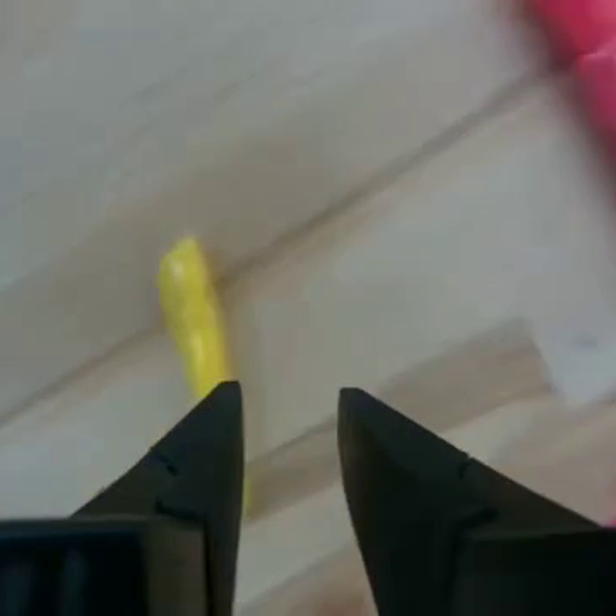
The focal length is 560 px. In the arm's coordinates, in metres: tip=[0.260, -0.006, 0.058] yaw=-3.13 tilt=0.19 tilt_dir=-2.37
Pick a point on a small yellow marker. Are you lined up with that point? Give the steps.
Small yellow marker: pixel (192, 325)
Going straight down, the gripper lands at: (256, 339)
Offset right in the image ~ -0.019 m
Offset up in the image ~ 0.005 m
Image right, in the arm's axes = (cos(yaw), sin(yaw)) = (cos(-3.13), sin(-3.13)) = (-1.000, -0.012)
Image up, in the arm's axes = (-sin(yaw), cos(yaw)) = (0.012, -1.000)
Move = offset right * image right + offset up * image up = -0.019 * (-1.000, -0.012) + 0.005 * (0.012, -1.000) = (0.019, -0.005) m
Target = tip + move = (0.260, -0.006) + (0.019, -0.005) = (0.279, -0.011) m
Length of the move = sqrt(0.019**2 + (-0.005)**2) = 0.01965 m
Lined up (within 0.02 m)? 0.01965 < 0.02, so yes
